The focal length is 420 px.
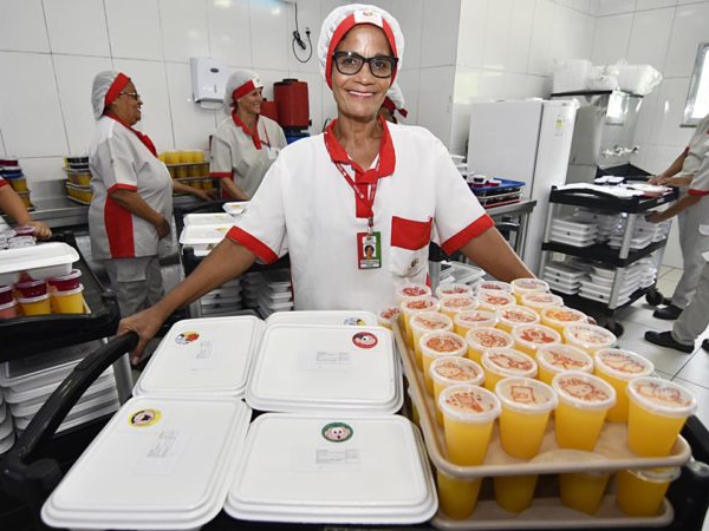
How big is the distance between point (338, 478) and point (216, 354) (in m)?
0.50

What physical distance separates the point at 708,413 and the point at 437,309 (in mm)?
2563

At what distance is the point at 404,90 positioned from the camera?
189 inches

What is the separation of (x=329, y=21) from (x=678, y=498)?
152cm

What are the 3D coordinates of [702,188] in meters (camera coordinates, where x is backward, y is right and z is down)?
(-3.17, 2.49, -0.56)

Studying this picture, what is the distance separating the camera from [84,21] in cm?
325

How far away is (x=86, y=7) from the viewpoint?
324 cm

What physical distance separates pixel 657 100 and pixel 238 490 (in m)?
6.37

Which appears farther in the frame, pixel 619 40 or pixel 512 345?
pixel 619 40

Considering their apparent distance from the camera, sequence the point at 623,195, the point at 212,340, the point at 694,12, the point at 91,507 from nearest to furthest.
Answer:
the point at 91,507 < the point at 212,340 < the point at 623,195 < the point at 694,12

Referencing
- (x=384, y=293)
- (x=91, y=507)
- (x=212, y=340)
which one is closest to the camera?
(x=91, y=507)

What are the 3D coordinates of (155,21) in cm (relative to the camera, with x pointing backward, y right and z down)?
(-356, -171, -209)

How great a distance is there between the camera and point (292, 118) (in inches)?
165

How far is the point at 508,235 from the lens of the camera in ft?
12.1

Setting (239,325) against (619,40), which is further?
(619,40)

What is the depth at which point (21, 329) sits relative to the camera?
3.63 feet

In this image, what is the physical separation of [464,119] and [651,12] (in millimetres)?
2755

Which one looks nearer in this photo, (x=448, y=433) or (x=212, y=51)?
(x=448, y=433)

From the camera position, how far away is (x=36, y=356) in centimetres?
128

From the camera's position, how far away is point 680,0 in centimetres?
489

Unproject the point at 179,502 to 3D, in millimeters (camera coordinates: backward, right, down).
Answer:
(-661, -280, 377)

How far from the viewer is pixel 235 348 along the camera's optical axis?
1103 millimetres

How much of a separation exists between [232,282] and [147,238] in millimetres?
951
